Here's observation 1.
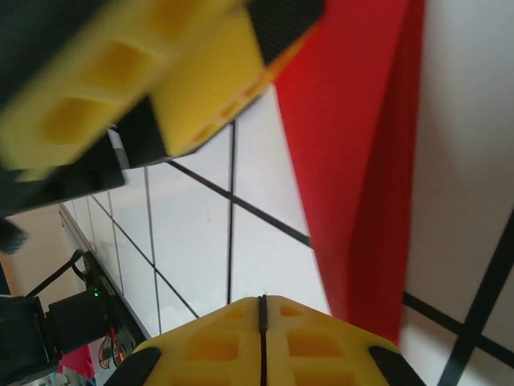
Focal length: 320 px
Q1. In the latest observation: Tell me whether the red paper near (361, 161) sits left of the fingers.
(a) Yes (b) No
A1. (b)

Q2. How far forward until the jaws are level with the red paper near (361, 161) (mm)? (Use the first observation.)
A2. 18 mm.

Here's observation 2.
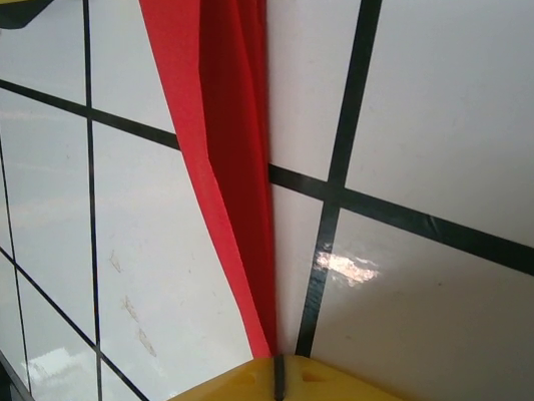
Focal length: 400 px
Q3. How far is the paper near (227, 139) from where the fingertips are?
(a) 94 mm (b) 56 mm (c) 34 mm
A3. (b)

